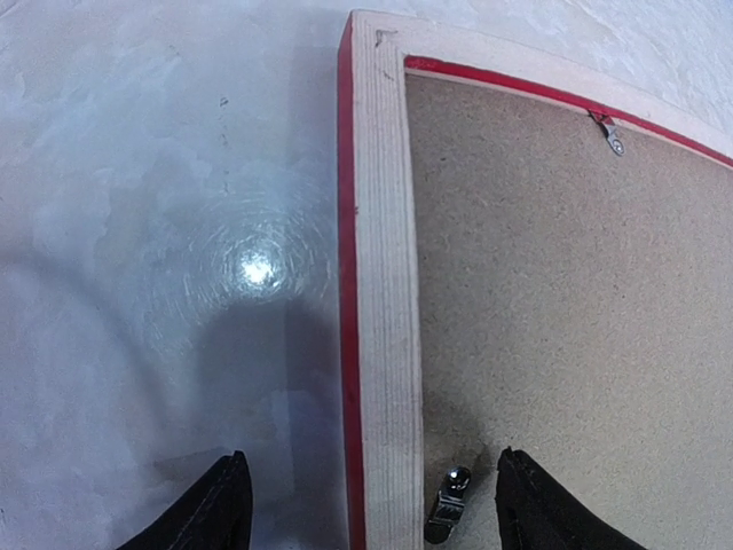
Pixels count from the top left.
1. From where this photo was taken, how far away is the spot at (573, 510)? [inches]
2.4
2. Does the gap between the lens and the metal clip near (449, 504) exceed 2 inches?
Yes
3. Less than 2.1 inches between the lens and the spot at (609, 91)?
No
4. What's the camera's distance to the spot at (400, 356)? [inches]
3.6
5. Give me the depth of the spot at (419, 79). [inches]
4.5
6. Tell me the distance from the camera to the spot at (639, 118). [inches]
5.1
